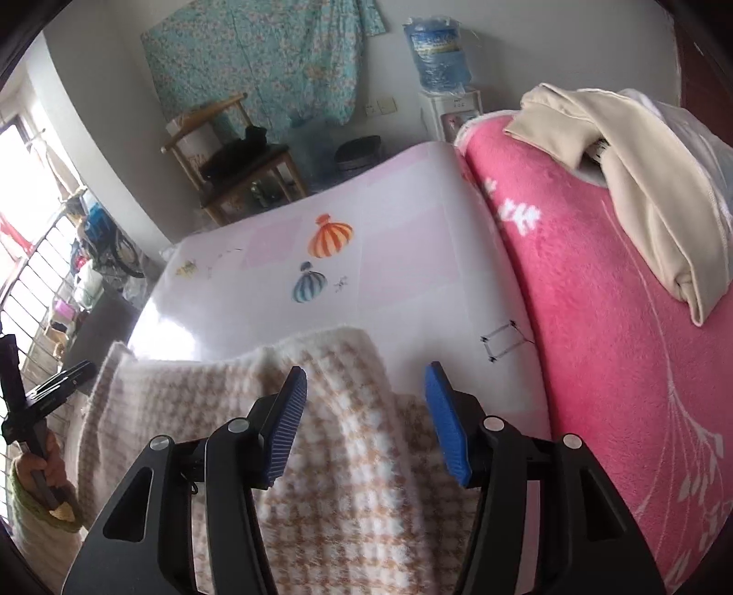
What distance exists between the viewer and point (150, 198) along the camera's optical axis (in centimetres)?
109.9

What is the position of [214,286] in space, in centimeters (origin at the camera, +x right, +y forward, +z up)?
(-21.6, 36.7, 2.4)

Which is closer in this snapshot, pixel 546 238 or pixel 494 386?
pixel 494 386

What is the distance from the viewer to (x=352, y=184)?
0.388 meters

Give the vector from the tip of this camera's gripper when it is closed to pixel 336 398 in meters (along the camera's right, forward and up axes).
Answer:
(-0.015, 0.008, -0.012)

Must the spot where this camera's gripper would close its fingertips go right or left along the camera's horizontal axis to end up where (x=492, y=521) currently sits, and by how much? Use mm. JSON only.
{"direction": "right", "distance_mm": 26}

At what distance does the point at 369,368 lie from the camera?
0.142 meters

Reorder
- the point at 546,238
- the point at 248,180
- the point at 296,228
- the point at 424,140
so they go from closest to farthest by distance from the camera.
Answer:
the point at 546,238 → the point at 296,228 → the point at 248,180 → the point at 424,140

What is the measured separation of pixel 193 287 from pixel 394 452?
0.402 meters

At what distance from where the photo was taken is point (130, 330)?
1059mm

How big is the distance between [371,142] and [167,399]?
1.362 metres

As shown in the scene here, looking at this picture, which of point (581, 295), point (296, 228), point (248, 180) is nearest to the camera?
point (581, 295)

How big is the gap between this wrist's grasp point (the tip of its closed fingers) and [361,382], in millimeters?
8

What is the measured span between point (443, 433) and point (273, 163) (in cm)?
107.6

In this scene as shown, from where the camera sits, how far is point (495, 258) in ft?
0.677

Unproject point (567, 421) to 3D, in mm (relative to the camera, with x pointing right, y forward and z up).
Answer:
(129, 132, -75)

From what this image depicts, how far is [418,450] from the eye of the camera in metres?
0.129

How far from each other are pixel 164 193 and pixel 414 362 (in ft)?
5.358

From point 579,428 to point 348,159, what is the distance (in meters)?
1.288

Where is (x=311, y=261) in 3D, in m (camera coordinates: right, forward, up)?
(-0.060, 0.321, 0.049)

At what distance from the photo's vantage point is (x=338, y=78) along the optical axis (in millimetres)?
1107

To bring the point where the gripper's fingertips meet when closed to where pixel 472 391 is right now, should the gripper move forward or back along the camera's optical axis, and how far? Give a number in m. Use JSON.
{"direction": "forward", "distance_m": 0.027}

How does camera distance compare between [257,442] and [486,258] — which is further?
[486,258]

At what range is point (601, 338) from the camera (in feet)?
0.427

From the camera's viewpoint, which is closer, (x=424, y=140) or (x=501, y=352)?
(x=501, y=352)

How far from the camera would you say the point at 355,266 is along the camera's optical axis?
28.4 cm

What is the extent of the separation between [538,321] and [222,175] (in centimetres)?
116.3
